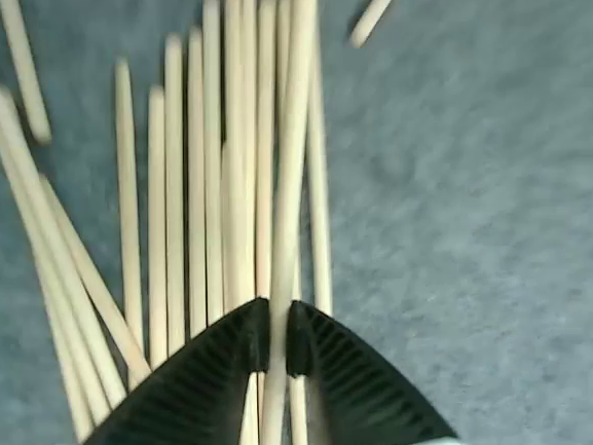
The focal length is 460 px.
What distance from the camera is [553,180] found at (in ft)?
0.608

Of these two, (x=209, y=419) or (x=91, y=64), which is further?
(x=91, y=64)

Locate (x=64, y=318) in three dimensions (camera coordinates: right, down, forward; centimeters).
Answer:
(-8.0, 3.3, 16.4)

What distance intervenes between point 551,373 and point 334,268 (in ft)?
0.322

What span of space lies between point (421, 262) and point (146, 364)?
10.9 cm

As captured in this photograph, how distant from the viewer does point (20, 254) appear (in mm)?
167

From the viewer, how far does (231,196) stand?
171 mm

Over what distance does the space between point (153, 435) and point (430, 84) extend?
6.13 inches

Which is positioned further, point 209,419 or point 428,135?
point 428,135

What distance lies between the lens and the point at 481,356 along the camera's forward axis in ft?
0.591

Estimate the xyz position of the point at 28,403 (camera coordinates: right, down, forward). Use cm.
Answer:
(-9.3, 6.3, 16.4)

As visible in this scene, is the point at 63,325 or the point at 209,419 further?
the point at 63,325

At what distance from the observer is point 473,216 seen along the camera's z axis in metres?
0.182

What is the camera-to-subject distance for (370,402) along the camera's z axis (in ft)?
0.291

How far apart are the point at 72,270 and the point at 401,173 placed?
0.125 metres

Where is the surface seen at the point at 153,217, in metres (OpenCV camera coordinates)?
(-0.052, -0.002, 0.170)

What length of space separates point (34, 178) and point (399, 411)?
0.475 ft

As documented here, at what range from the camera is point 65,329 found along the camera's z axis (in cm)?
16.4

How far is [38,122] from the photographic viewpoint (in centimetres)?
16.7

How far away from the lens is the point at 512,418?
0.591ft

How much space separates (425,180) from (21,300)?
0.505 feet
